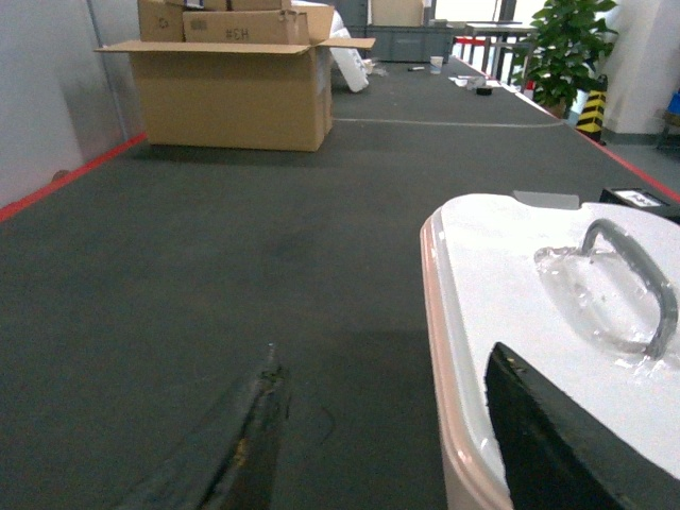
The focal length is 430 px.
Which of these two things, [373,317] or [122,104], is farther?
[122,104]

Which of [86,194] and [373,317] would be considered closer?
[373,317]

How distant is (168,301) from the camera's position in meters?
0.552

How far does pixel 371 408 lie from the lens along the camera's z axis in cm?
40.5

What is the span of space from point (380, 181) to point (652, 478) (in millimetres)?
900

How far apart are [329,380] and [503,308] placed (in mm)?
218

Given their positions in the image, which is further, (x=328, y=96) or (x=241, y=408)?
(x=328, y=96)

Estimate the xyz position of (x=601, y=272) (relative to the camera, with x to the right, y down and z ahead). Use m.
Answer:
(0.191, 0.007, 0.319)

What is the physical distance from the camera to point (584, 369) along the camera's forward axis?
9.15 inches

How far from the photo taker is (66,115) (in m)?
0.966

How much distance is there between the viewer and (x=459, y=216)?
0.391 meters

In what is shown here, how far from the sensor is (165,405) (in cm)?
40.8

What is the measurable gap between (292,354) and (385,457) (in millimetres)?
156

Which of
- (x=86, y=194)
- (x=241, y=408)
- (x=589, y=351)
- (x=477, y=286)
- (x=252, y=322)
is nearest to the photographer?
(x=241, y=408)

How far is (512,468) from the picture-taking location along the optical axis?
3.37 inches

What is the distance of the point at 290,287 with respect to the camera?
583 mm

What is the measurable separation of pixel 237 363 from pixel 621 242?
36.7 cm

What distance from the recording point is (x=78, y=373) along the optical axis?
0.443 meters

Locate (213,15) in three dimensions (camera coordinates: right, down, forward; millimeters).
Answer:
(-313, -580, 990)

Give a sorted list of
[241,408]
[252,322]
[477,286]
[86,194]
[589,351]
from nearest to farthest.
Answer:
[241,408] < [589,351] < [477,286] < [252,322] < [86,194]

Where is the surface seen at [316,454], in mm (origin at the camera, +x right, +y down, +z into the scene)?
(-27, 163, 364)

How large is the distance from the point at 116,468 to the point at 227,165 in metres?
0.780

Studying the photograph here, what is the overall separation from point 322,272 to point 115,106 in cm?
89.2
